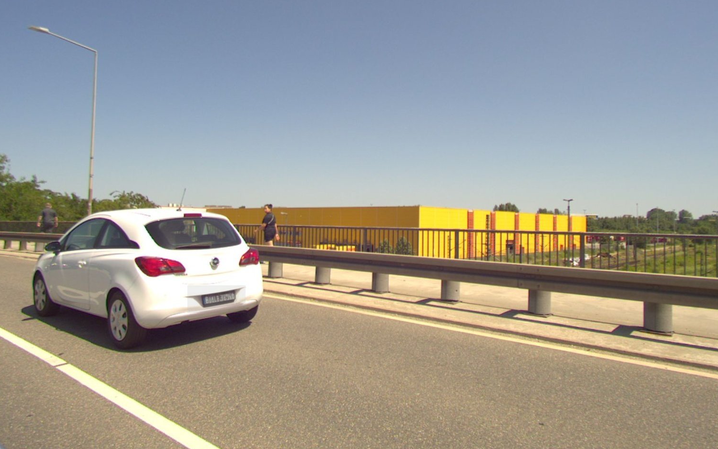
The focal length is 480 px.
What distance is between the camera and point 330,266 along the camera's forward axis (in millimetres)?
7936

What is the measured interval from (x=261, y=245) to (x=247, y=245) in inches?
11.5

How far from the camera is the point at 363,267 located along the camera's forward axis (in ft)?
25.5

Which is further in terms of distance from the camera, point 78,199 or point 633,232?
point 78,199

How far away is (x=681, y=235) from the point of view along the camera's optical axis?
294 inches

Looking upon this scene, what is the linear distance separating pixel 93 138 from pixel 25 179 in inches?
1310

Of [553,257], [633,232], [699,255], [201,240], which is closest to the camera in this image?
[201,240]

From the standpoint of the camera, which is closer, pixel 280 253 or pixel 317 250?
pixel 280 253

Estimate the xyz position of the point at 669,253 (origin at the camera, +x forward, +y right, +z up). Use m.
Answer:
(7.57, 4.89, -0.44)

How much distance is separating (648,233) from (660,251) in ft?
1.06

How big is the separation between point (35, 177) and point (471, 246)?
207 feet

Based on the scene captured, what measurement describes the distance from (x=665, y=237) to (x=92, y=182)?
70.0 feet

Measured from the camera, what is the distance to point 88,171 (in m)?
20.5

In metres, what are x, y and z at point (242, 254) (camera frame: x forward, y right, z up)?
(4.79, -1.17, -0.29)

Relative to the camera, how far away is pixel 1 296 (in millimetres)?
8495

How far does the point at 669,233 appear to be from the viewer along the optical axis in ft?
24.8

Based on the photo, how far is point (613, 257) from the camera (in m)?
8.12

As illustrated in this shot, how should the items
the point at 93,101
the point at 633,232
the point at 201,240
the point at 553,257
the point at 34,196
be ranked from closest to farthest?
the point at 201,240 < the point at 633,232 < the point at 553,257 < the point at 93,101 < the point at 34,196

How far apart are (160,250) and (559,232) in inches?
269

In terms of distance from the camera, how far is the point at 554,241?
8.79 m

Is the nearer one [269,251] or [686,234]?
[269,251]

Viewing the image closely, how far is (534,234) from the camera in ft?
29.4

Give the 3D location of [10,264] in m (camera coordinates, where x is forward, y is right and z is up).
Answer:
(14.32, -10.49, -1.15)
